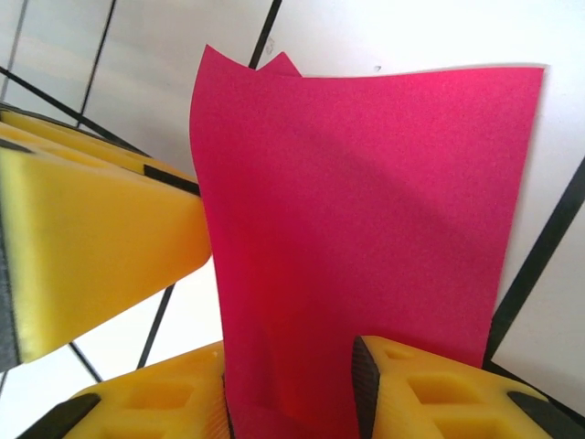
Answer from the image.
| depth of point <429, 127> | 0.09 m. |
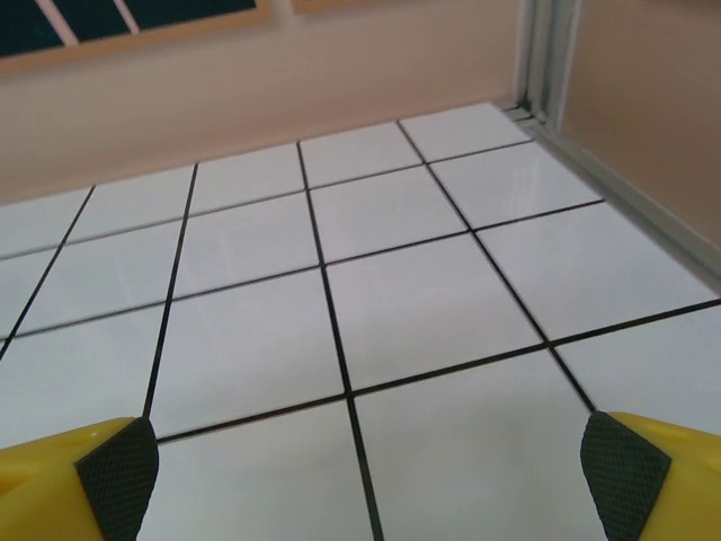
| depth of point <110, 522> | 0.08 m. |
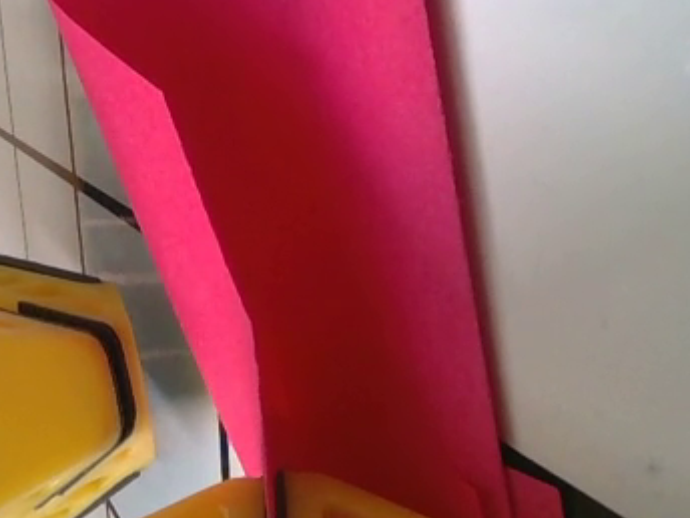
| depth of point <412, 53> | 0.08 m. |
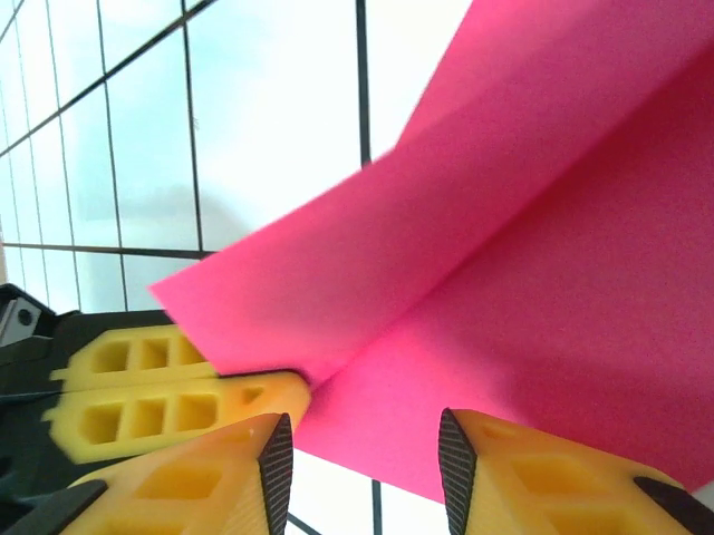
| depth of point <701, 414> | 0.08 m. |
